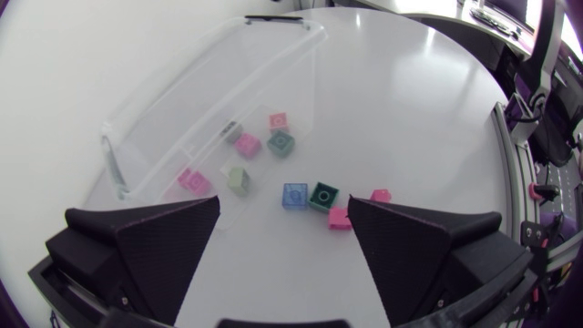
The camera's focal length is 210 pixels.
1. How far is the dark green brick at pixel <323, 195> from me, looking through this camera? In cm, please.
26.3
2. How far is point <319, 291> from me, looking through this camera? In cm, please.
20.5
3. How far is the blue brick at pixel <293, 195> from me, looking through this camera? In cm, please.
26.5
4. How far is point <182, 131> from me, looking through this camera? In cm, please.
30.5
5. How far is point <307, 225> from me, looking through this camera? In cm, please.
25.9
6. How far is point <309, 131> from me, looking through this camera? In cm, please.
34.7
